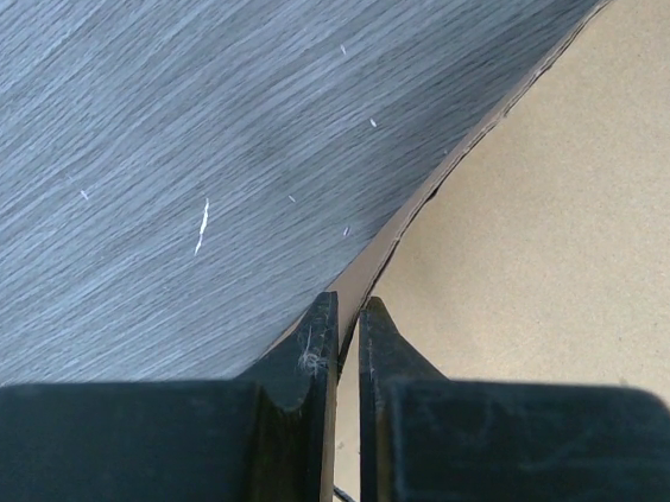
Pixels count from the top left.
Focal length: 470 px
From where the picture was taken, the point at 166,246 is about 20 centimeters away.
Checking the point at 366,321 against the point at 340,235, the farther from the camera turns out to be the point at 340,235.
Looking through the camera, the cardboard at 563,197 is about 16 centimeters away.
The point at 634,266 and the point at 403,357 differ in depth, and the closer of them is the point at 403,357.
The photo places the point at 261,84 at a depth of 17 centimeters.
The range from the camera to the point at 96,55 is 18 centimeters.
The point at 340,235 and the cardboard at 563,197 are 8 centimeters apart.
From the point at 403,357 to the point at 166,246 it is 14 centimeters.
